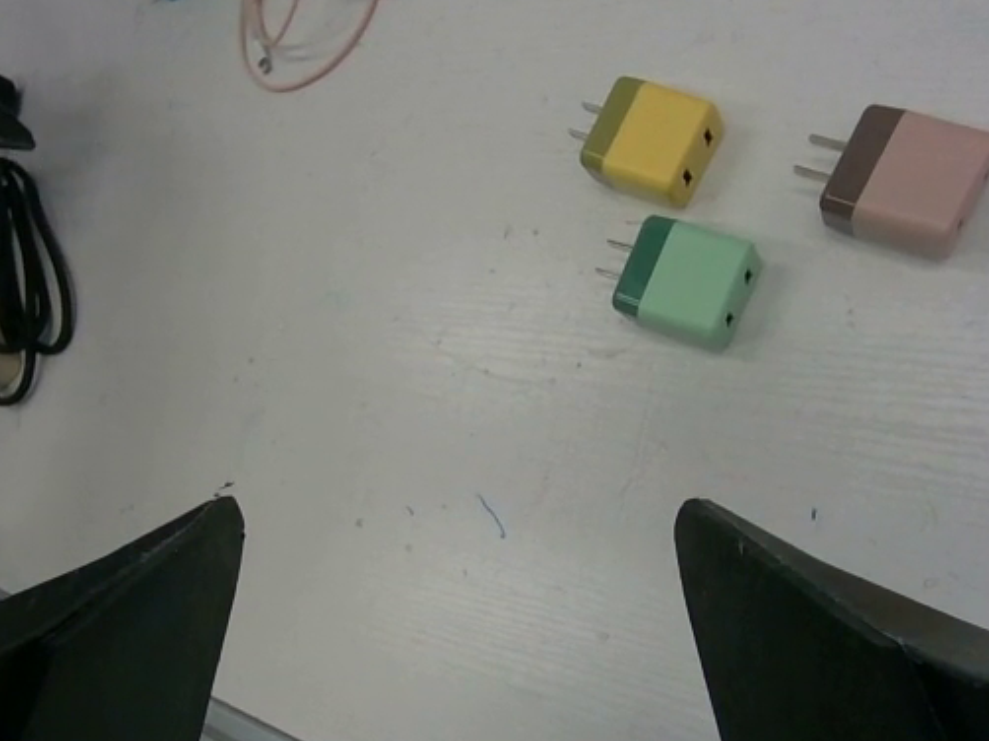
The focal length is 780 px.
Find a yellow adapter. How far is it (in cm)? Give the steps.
Position in the image: (657, 138)
Edges: (595, 120), (708, 161)
Apparent size = sqrt((708 - 595)^2 + (161 - 120)^2) = 120 px
Physical size: about 4.9 cm
Distance from the camera = focal length * physical size / apparent size = 780 * 4.9 / 120 = 31.9 cm
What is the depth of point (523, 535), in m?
0.346
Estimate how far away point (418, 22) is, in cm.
41.3
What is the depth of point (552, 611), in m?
0.334
